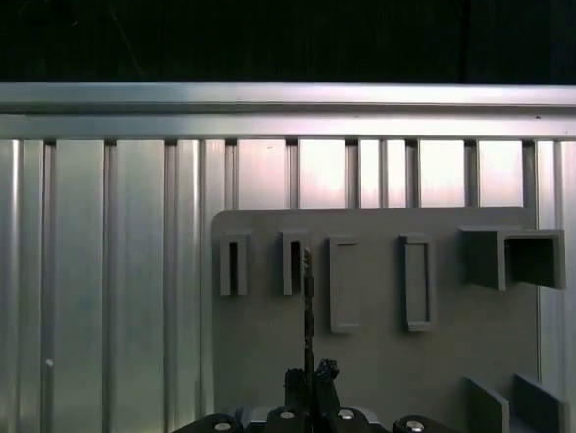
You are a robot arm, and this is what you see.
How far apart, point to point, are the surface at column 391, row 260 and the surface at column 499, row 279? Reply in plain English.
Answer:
In the real scene, the surface at column 391, row 260 and the surface at column 499, row 279 are separated by 6.2 centimeters, point to point.
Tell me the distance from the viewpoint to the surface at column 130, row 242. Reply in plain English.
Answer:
The photo places the surface at column 130, row 242 at a depth of 24.9 centimeters.
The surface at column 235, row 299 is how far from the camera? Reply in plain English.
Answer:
The camera is separated from the surface at column 235, row 299 by 24.3 centimeters.
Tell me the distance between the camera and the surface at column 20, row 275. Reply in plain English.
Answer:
In this image, the depth of the surface at column 20, row 275 is roughly 24.5 centimeters.
